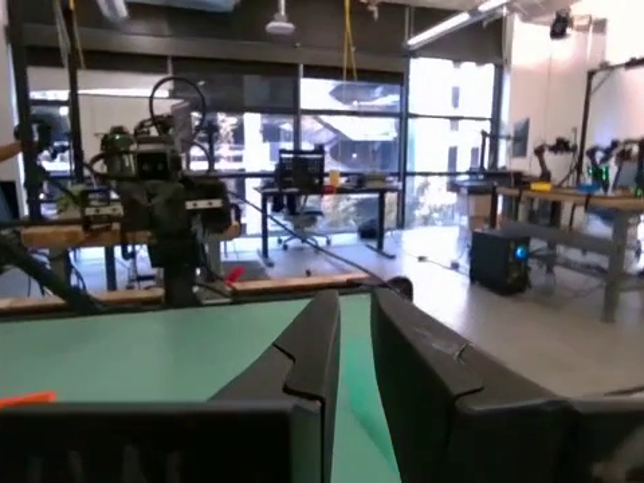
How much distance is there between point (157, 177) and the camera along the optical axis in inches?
22.83

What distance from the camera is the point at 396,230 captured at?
546.1cm

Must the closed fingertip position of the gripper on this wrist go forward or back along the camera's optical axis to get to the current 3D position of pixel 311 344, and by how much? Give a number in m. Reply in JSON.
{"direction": "back", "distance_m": 0.033}

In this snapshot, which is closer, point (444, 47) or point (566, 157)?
point (566, 157)

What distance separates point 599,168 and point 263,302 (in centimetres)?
385.6

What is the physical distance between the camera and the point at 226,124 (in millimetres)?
4809

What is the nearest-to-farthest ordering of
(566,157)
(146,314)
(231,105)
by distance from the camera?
(146,314) < (566,157) < (231,105)

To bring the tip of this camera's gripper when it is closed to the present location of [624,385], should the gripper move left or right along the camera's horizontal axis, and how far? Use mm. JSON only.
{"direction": "right", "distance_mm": 1598}

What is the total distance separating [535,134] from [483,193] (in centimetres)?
90.5

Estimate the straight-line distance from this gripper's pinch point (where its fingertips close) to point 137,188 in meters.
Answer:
0.533

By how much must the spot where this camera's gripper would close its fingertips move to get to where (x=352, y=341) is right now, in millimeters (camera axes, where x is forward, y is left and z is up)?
(525, -33, -126)

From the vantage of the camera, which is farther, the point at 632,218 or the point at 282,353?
the point at 632,218

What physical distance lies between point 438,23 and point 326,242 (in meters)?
2.963

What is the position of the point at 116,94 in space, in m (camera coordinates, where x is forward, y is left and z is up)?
(4.436, 2.102, 1.498)

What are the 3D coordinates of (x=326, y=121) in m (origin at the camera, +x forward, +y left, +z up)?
(5.079, -0.052, 1.392)

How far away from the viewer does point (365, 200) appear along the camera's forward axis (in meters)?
5.286

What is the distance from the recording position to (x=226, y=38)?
469.9 centimetres

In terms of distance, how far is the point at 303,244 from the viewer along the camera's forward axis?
17.347 ft

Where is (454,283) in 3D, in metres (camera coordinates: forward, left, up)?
(4.204, -1.267, -0.406)

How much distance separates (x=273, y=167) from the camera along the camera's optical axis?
4980mm

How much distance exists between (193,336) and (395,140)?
495.0cm

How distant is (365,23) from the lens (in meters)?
5.074

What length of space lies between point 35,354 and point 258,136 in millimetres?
4538

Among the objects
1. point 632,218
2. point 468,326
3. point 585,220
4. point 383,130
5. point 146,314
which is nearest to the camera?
point 146,314

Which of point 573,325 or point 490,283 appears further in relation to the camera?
point 490,283

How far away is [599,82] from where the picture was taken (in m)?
4.397

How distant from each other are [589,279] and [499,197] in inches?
49.34
